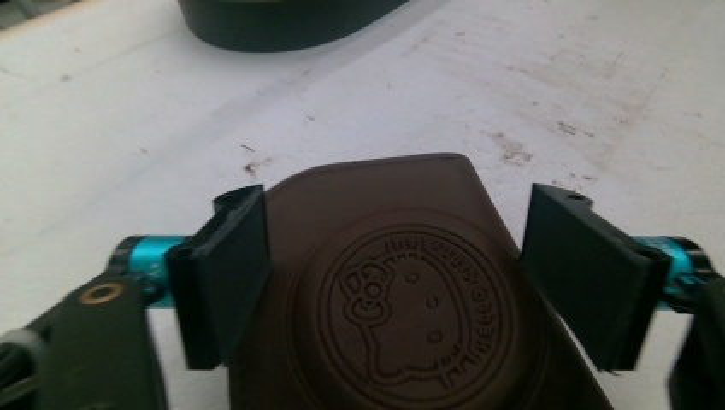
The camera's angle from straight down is 38 degrees.
